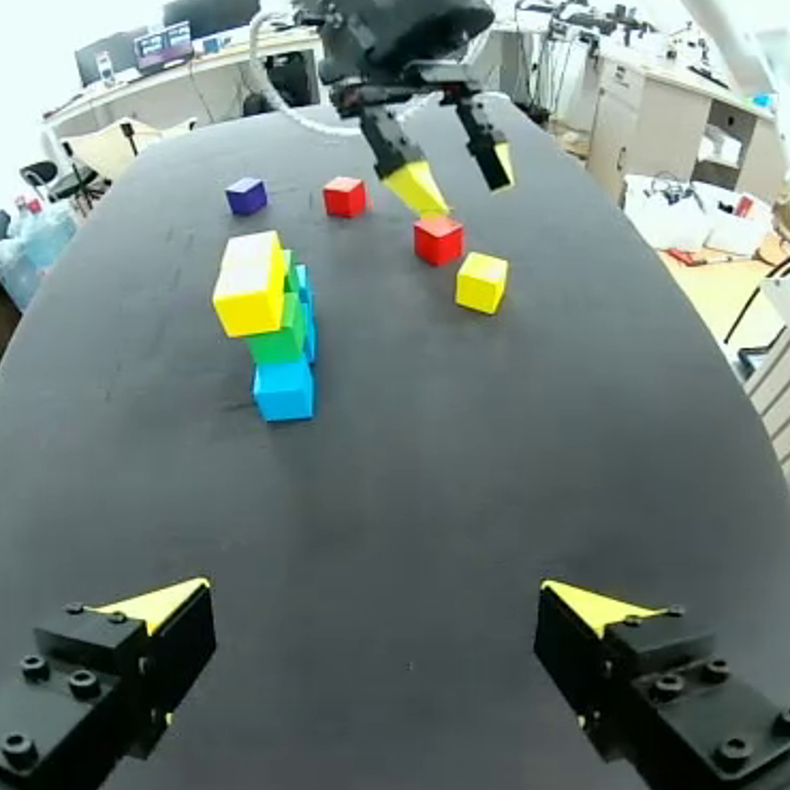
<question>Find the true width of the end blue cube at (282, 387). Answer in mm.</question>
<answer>35 mm</answer>
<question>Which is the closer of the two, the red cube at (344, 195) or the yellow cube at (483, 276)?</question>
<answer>Closer: the yellow cube</answer>
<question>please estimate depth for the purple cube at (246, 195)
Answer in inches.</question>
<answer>It's roughly 16.3 in from the lens.</answer>
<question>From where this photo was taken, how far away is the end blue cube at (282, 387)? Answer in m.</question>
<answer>The end blue cube at (282, 387) sits about 0.261 m away.</answer>
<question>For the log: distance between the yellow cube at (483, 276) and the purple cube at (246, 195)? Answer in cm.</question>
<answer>approx 27.4 cm</answer>
